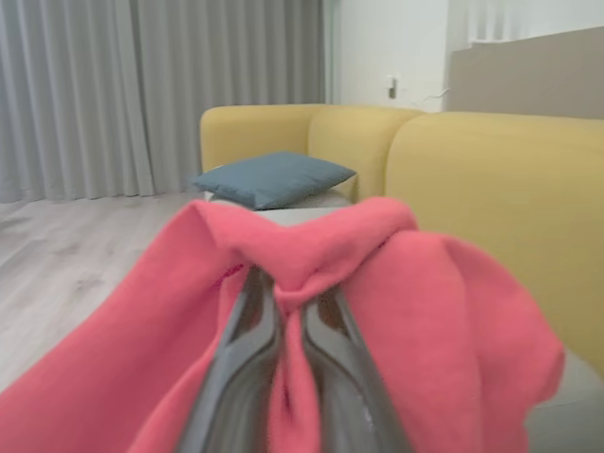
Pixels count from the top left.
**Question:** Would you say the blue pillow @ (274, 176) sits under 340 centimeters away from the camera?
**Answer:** yep

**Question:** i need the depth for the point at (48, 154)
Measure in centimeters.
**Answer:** It's about 337.8 centimeters away.

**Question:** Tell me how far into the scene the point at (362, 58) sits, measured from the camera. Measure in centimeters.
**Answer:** Roughly 272.9 centimeters from the viewpoint.

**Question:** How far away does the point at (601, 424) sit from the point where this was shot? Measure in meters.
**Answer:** Estimated at 0.639 meters.

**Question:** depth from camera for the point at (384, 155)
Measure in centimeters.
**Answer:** Around 165.2 centimeters.

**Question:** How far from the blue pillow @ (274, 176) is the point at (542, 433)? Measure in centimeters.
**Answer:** Around 125.6 centimeters.

